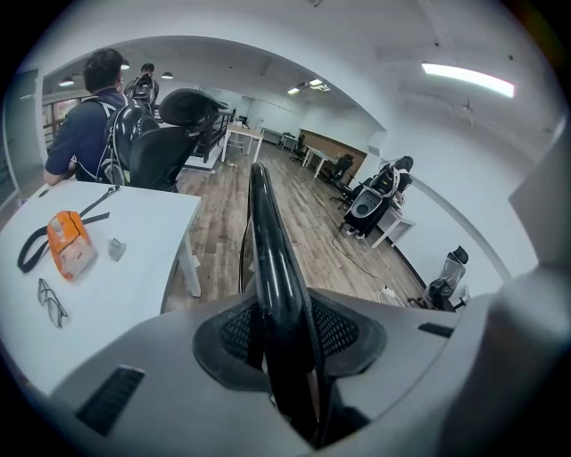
1. Quick one: depth of the point at <247, 127>? Use m.
Around 3.1 m.
2. Is the point at <194, 154> in front of the office chair at <174, 134>, as seen from the camera? Write 1 for yes and 0 for no.
0
3. The point at <304, 195> — depth? Use m.
Around 2.8 m.
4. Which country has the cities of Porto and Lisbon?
Portugal
5. which of the point at <290, 154> and the point at <228, 195> does the camera see from farther away
The point at <290, 154>.
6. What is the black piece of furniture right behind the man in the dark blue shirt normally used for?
Sitting on
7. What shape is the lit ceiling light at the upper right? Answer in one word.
Rectangular
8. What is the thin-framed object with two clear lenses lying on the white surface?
A pair of glasses
